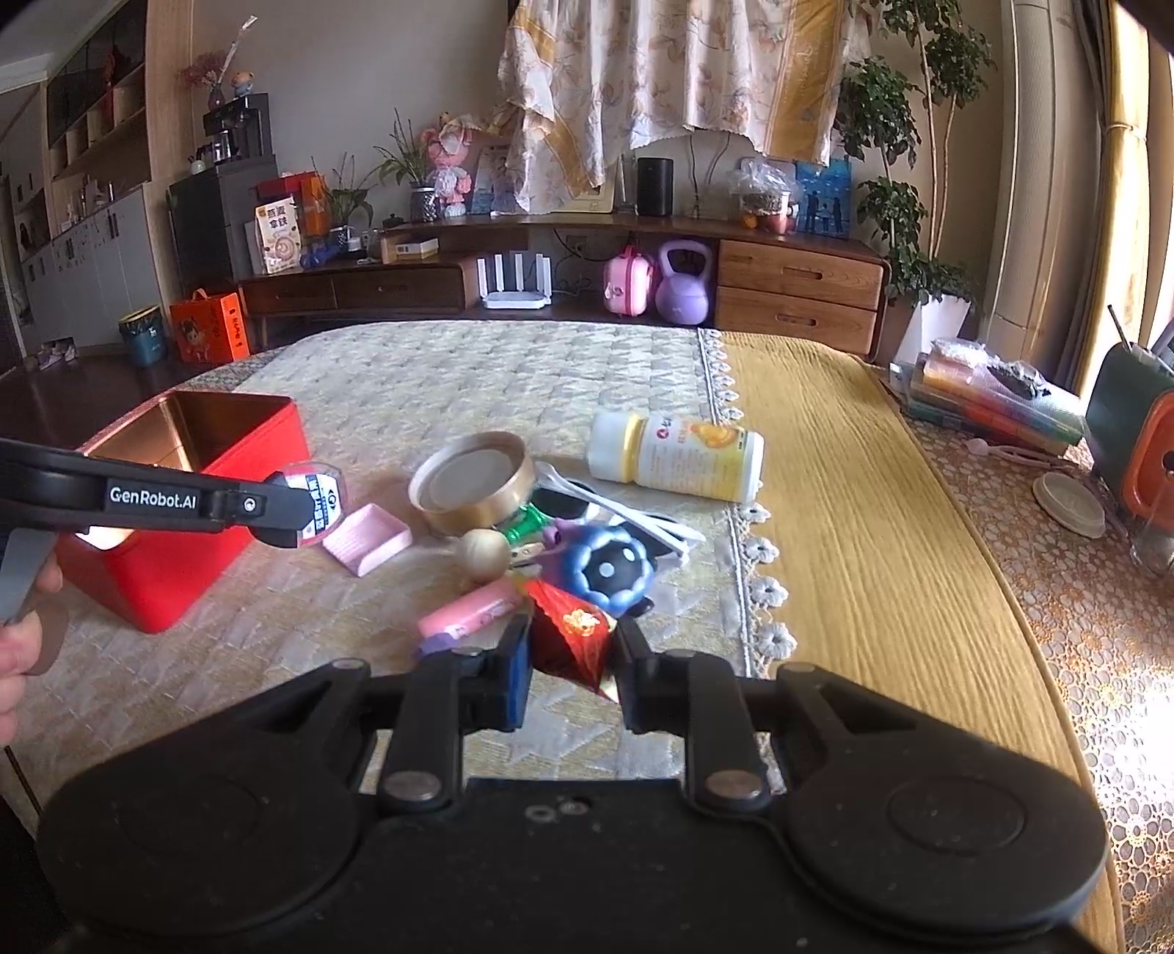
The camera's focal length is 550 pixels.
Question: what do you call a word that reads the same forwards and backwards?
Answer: it's called a palindrome.

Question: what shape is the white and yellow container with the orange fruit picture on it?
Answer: it's a cylinder, like a typical bottle.

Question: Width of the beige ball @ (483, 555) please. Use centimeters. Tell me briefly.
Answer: Maybe 2.6 cm.

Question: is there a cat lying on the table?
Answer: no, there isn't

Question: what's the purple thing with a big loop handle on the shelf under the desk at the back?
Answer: it looks like a kettlebell.

